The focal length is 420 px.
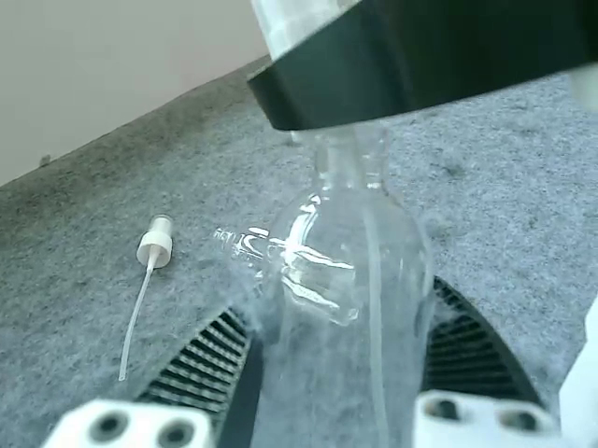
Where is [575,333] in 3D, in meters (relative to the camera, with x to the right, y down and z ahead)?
(0.147, 0.059, 0.225)

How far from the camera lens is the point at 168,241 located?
30.6 centimetres

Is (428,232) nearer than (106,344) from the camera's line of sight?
No

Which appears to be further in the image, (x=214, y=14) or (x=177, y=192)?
(x=214, y=14)

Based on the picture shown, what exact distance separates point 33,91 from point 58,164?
0.076m

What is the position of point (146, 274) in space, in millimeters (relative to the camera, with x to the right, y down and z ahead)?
(-106, 35, 293)

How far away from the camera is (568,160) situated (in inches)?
13.92

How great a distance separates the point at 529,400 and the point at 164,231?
27.4cm

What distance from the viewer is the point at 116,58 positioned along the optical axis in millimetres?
477

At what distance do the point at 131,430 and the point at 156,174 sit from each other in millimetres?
366

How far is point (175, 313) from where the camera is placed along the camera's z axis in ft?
0.883

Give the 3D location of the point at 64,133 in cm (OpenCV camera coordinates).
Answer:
(-25.4, -9.8, 46.1)

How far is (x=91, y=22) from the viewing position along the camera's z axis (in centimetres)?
44.4

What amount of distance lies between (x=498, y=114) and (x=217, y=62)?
36.9 centimetres

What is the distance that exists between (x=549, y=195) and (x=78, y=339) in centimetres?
34.3

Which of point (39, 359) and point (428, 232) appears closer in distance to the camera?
point (39, 359)

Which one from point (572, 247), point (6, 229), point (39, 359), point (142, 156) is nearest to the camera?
point (39, 359)

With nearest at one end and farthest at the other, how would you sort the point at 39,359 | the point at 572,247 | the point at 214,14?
1. the point at 39,359
2. the point at 572,247
3. the point at 214,14

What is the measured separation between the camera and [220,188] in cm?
38.0

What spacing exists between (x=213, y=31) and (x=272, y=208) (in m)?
0.340

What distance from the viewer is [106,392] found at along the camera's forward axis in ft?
0.755

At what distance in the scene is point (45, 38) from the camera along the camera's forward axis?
416mm

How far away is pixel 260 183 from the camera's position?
0.379 meters
